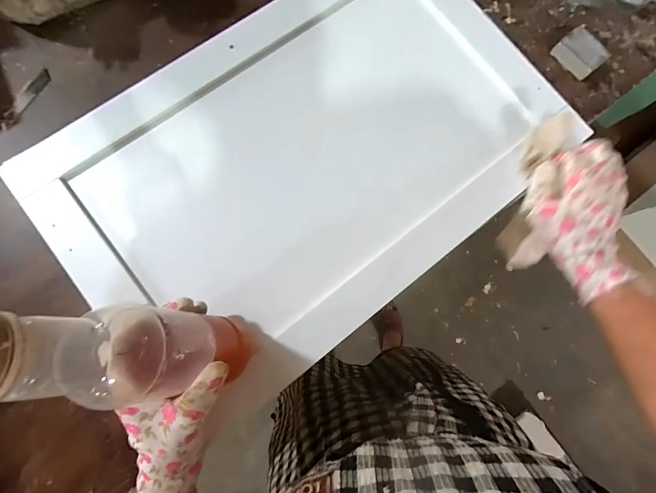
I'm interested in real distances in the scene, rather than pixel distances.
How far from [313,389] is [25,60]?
63.3cm

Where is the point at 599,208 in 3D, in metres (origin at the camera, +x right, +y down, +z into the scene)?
(0.251, -0.035, 0.306)

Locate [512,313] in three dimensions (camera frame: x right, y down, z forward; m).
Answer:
(0.687, 0.250, 1.222)

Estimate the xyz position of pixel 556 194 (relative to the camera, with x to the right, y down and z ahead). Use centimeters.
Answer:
(22.7, -5.2, 32.9)

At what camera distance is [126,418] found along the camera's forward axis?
24.0 cm

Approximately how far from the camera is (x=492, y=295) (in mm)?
1232

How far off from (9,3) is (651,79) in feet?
5.040

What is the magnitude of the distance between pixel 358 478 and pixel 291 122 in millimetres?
341

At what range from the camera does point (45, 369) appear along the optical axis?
153 millimetres

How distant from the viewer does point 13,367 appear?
13.3 cm

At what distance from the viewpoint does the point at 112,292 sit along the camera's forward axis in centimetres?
31.5

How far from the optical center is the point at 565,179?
326mm

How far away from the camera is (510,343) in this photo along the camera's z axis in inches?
47.87

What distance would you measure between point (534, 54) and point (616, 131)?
1002 mm

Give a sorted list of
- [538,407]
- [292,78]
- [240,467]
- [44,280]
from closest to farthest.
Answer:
[292,78]
[44,280]
[240,467]
[538,407]

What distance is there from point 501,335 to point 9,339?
4.474ft

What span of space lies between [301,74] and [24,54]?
0.413 m

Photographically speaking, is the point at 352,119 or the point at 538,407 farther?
the point at 538,407

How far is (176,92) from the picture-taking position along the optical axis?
369 mm

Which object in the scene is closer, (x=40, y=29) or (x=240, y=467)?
(x=40, y=29)

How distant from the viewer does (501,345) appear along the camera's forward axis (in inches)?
47.99

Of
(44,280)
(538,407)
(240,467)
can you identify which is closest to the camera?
(44,280)
